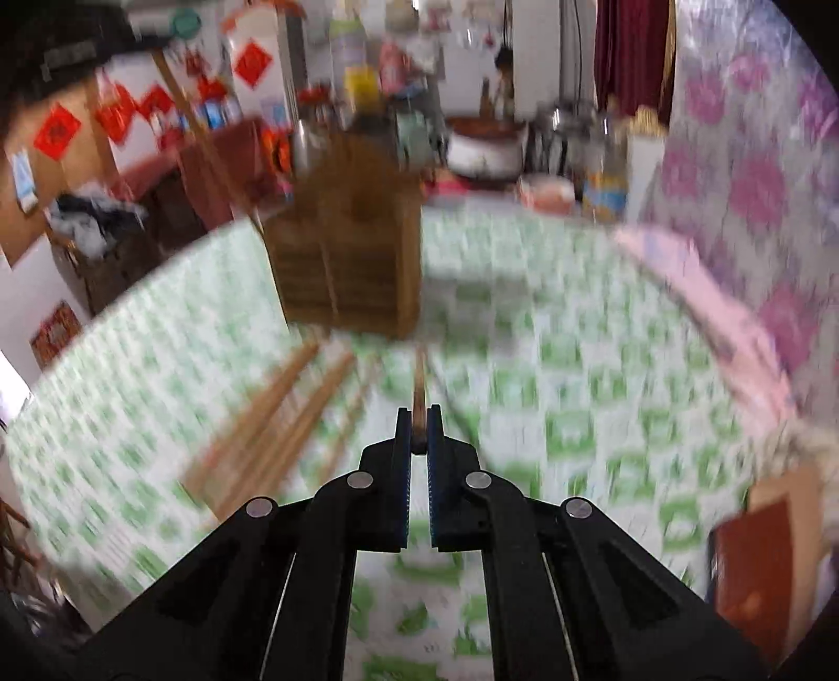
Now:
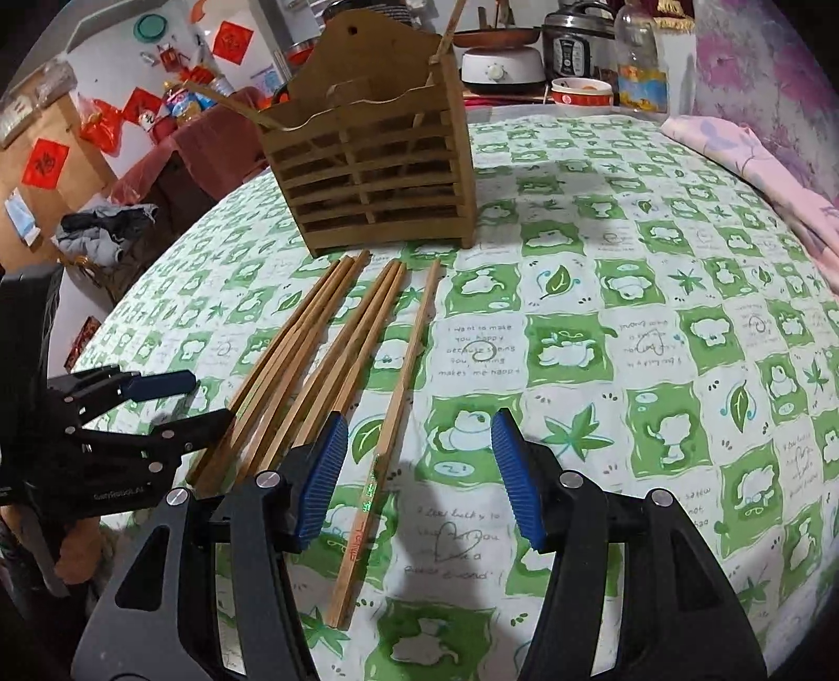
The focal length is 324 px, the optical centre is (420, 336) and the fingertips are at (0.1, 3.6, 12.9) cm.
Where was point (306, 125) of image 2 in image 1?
[298, 230]
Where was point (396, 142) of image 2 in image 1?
[360, 257]
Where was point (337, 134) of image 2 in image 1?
[320, 242]
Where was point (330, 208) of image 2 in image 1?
[305, 292]
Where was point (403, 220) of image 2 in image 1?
[358, 314]
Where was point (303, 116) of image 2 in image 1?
[297, 210]
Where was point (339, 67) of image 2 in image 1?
[332, 180]
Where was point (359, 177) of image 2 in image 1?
[330, 276]
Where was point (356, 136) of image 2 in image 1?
[333, 247]
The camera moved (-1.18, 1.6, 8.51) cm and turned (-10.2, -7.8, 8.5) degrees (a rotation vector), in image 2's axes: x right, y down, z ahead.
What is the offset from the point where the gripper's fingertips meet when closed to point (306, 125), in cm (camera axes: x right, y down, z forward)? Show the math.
Same point in image 1: (298, 230)
Lens distortion: too large to triangulate
Estimated depth ≈ 17.8 cm
Right of the camera ≈ -7.8 cm
Down from the camera ≈ -14.5 cm
Offset = (right, down, depth) - fingertips = (-7.8, -14.5, 17.8) - (0.1, 3.6, 12.9) = (-7.9, -18.1, 4.9) cm
Between the fingers? no
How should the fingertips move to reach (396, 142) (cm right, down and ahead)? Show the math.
Same point in image 1: (360, 257)
Lens distortion: too large to triangulate
Estimated depth ≈ 18.2 cm
Right of the camera ≈ -1.6 cm
Down from the camera ≈ -12.5 cm
Offset = (right, down, depth) - fingertips = (-1.6, -12.5, 18.2) - (0.1, 3.6, 12.9) = (-1.7, -16.1, 5.3) cm
Between the fingers? no
